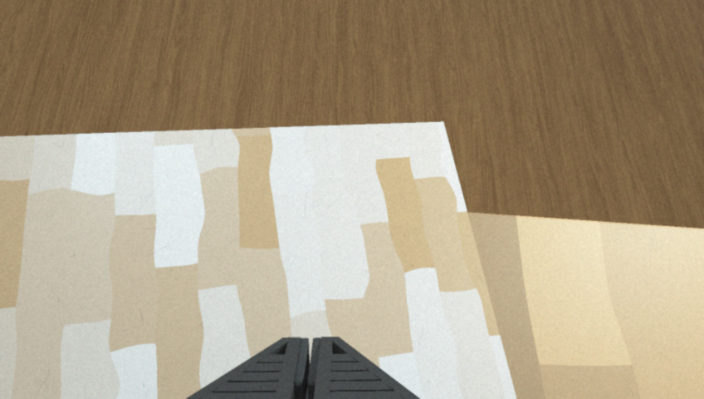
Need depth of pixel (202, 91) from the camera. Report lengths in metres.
1.44 m
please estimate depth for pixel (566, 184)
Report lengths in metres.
1.51 m
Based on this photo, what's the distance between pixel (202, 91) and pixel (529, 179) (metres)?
0.91 m
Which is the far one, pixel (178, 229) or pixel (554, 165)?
pixel (554, 165)
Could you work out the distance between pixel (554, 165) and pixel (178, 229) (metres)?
1.40 m
